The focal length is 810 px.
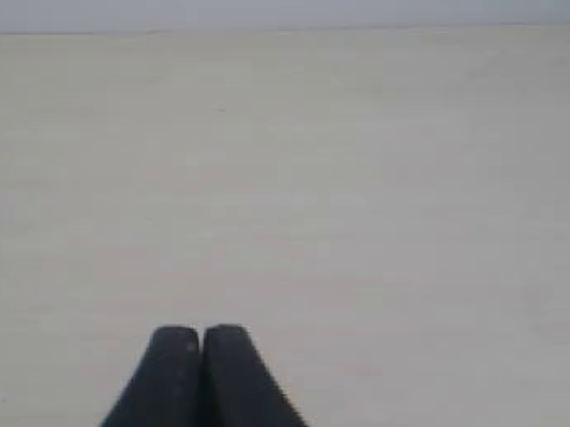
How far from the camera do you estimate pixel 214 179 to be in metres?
0.488

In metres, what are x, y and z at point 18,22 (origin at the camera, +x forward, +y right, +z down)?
(0.630, -0.215, -0.155)

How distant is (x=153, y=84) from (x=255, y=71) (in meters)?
0.080

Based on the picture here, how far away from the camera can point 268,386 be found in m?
0.099

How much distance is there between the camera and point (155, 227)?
44.6 cm

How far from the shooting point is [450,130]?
554 mm

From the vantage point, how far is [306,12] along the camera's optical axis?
0.664 metres

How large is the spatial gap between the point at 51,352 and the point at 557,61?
466 millimetres

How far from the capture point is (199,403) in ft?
0.325

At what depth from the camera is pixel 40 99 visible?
1.819 feet

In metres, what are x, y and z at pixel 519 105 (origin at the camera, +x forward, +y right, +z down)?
(0.592, 0.164, -0.077)

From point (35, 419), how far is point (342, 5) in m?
0.444

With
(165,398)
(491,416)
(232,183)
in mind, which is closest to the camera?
(165,398)

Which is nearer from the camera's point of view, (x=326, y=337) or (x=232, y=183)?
(x=326, y=337)

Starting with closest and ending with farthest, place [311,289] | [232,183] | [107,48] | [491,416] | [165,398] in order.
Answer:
[165,398] < [491,416] < [311,289] < [232,183] < [107,48]

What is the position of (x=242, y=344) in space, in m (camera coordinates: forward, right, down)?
(0.111, -0.006, 0.018)

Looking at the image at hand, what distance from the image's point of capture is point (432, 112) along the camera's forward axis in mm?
574

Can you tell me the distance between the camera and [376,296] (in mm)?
415

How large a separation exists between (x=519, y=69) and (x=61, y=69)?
1.147 ft

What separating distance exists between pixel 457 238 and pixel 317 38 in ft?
0.884

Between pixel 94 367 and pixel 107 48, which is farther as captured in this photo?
pixel 107 48

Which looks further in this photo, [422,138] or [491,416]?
[422,138]

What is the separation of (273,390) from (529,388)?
0.302m
